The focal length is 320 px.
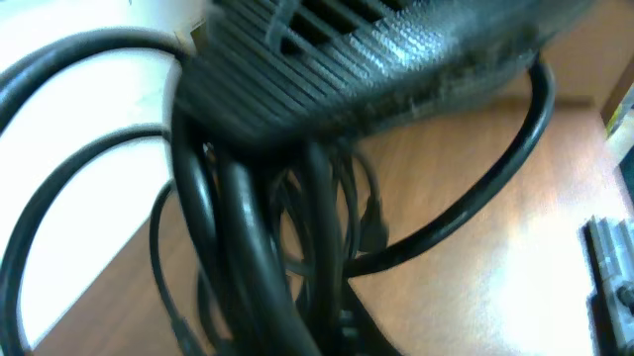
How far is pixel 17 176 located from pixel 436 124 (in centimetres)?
72.9

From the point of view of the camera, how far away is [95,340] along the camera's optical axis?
0.476m

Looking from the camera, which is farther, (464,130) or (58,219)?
(464,130)

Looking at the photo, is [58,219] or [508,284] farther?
[58,219]

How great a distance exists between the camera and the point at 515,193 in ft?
1.735

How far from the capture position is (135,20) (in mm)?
570

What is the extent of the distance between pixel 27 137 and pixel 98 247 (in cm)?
21.3

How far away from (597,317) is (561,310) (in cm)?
3.6

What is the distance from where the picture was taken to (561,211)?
490mm

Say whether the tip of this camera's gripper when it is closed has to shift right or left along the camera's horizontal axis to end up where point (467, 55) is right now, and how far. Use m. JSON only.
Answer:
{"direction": "right", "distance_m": 0.026}

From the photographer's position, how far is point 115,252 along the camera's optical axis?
23.28 inches

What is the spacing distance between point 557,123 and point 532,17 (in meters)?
0.726

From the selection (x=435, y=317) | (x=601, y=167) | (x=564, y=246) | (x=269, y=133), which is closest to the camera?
(x=269, y=133)

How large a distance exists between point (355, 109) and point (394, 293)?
0.442 metres

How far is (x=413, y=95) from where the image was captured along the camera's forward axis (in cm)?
5.5

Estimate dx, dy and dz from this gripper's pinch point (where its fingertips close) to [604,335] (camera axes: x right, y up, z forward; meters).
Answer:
(0.327, -0.145, 0.268)

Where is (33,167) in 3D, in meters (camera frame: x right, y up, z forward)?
(-0.409, 0.016, 0.458)

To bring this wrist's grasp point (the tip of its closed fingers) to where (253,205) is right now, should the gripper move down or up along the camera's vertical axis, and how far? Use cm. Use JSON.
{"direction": "up", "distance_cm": 2.9}

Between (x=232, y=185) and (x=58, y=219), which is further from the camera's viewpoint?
(x=58, y=219)

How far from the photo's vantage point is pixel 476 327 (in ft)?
1.295

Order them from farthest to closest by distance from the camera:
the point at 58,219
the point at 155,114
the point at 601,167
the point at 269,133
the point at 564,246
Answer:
the point at 155,114
the point at 601,167
the point at 58,219
the point at 564,246
the point at 269,133

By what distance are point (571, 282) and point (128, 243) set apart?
71.4 centimetres

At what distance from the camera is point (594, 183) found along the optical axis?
0.514m

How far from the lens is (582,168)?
1.769ft

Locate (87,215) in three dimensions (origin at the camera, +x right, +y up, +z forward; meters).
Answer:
(-0.387, -0.061, 0.537)

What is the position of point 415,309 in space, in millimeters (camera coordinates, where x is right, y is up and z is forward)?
(130, -173, 425)

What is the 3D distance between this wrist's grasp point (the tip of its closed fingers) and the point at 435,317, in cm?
38.1
